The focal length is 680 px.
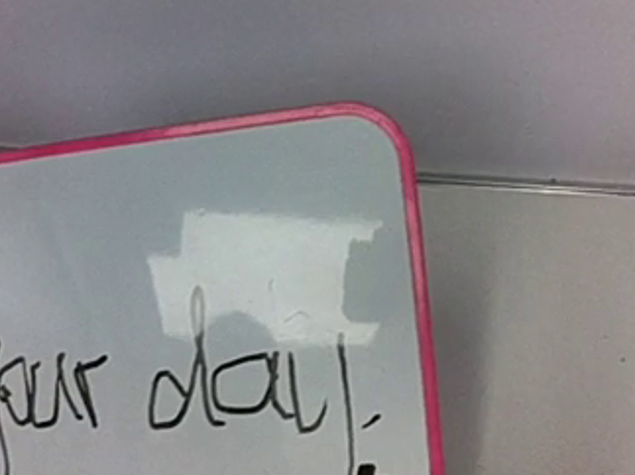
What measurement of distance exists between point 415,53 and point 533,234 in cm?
19.0

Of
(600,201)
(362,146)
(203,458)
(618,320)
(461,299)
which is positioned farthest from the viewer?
(600,201)

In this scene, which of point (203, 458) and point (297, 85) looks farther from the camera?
point (297, 85)

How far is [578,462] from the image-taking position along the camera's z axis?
39.7 centimetres

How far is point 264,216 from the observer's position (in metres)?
0.271

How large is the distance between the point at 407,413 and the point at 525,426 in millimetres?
192

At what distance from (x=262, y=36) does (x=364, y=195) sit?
1.324ft

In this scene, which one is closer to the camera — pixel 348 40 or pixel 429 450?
pixel 429 450

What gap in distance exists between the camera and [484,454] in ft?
1.369

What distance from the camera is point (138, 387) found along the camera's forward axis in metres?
0.286

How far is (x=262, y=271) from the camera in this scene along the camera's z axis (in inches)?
10.75

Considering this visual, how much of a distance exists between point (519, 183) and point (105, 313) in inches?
17.65

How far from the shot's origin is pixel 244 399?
0.279 meters

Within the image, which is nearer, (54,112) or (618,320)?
(618,320)

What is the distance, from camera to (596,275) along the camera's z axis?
50.7 centimetres

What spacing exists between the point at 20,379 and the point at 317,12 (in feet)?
1.374

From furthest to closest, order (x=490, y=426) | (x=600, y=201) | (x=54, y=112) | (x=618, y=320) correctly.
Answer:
(x=54, y=112) → (x=600, y=201) → (x=618, y=320) → (x=490, y=426)

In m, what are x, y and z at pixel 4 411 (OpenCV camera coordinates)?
(-0.150, 0.087, 0.299)

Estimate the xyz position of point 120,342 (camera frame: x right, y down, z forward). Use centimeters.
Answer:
(-8.5, 4.7, 28.5)

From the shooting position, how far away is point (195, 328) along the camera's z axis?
279mm

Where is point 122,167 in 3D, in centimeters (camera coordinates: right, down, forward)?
(-8.2, -2.9, 27.7)

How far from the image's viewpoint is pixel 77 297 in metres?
0.286

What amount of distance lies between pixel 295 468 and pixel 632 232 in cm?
38.4
